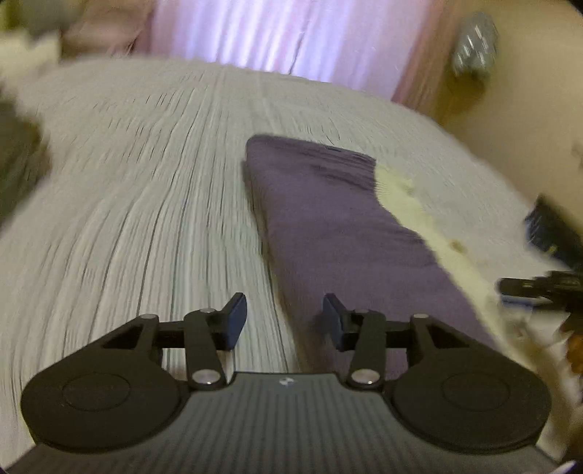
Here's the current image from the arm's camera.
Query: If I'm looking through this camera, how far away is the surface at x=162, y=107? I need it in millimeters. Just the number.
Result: 415
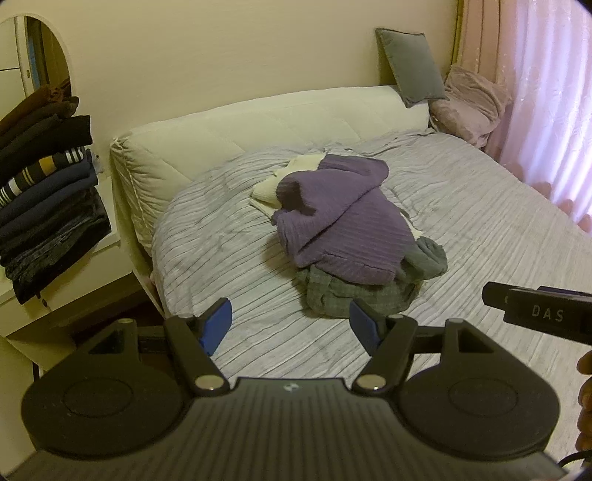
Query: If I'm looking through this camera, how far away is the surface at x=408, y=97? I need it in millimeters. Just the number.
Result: 1227
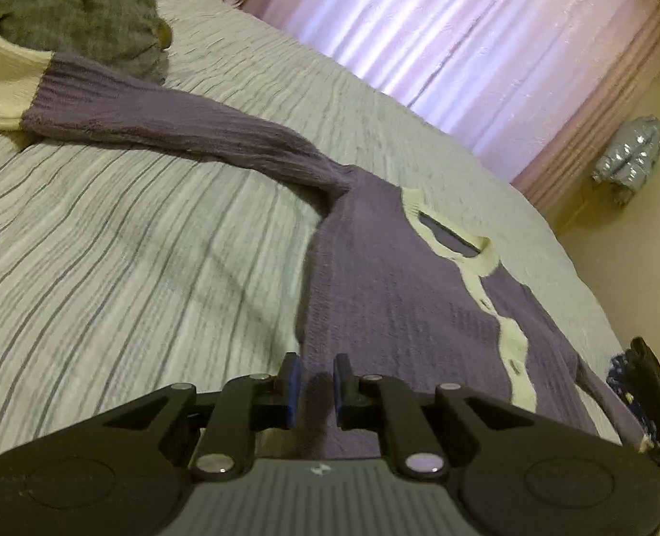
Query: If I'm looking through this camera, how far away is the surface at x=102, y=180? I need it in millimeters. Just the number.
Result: 191
